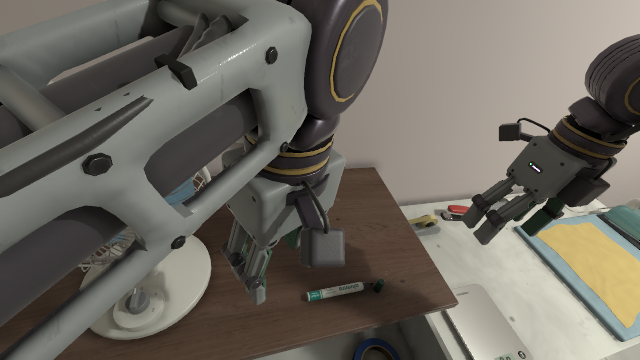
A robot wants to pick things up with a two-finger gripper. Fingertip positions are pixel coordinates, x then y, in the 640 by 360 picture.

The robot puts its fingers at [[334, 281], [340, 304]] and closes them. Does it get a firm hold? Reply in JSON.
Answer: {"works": true}

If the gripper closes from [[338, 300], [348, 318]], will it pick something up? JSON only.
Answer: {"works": false, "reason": "misses"}

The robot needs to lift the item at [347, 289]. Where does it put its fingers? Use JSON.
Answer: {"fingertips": [[341, 280], [346, 300]]}

